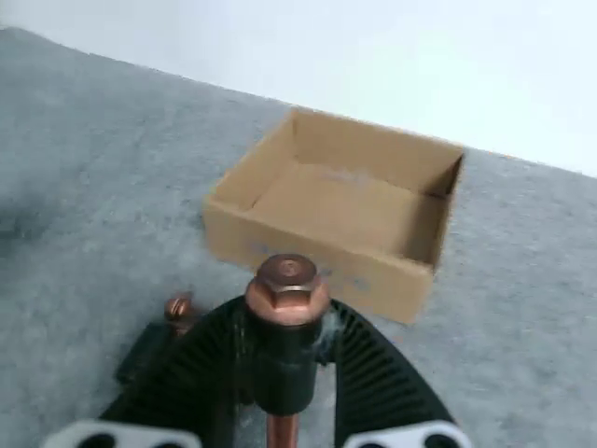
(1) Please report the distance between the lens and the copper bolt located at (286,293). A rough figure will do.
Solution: About 10 centimetres
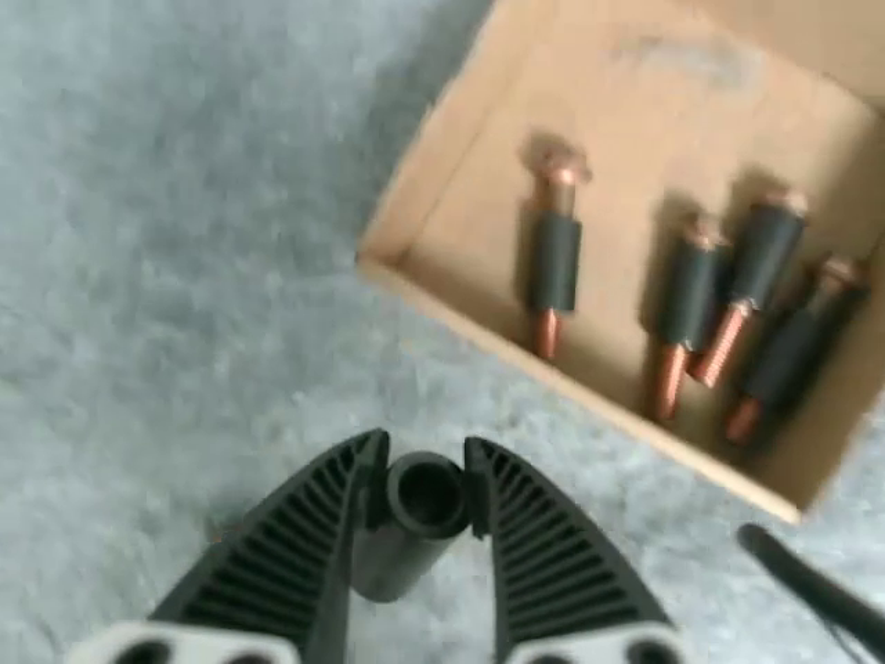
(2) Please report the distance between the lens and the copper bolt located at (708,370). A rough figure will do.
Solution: About 23 centimetres
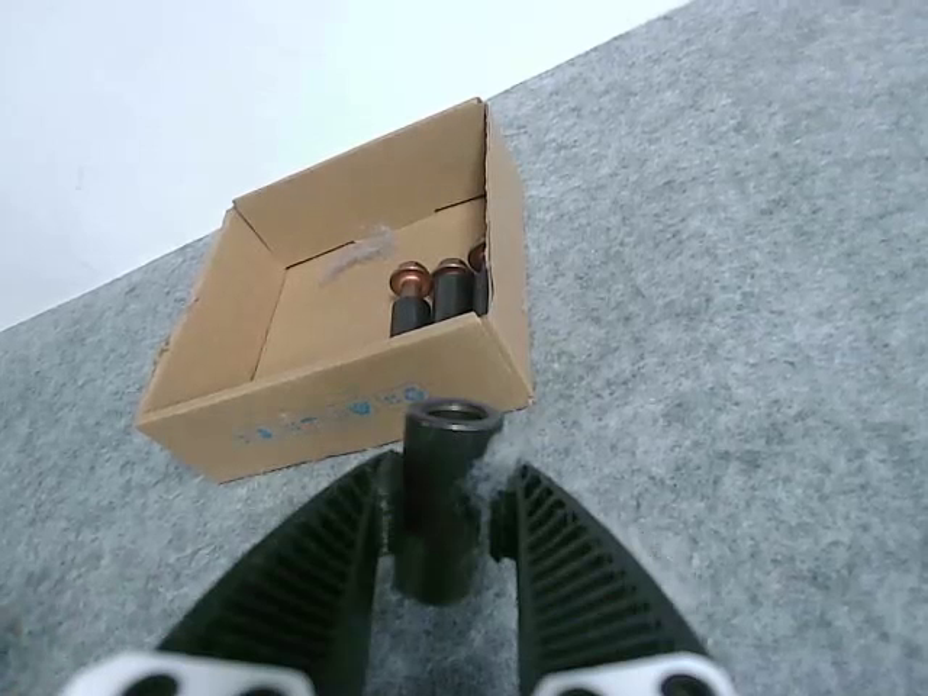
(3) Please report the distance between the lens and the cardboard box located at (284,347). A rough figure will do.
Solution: About 33 centimetres
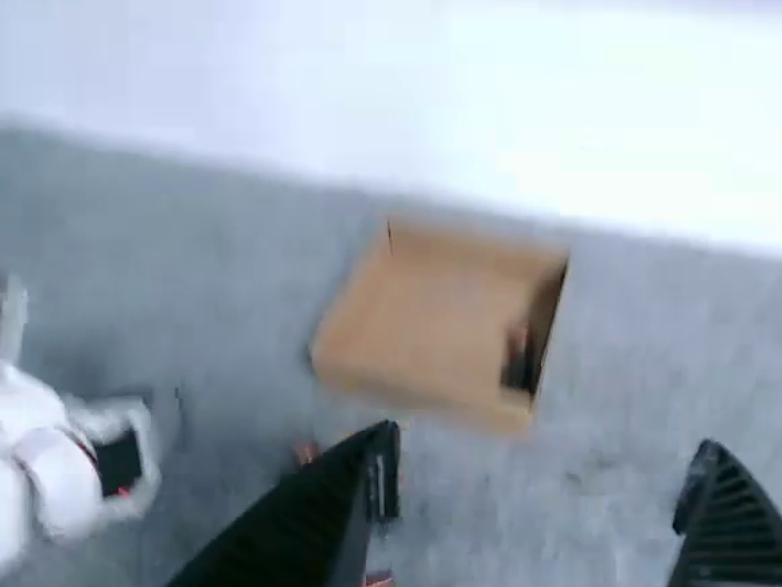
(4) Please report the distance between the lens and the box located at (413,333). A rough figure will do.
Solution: About 45 centimetres
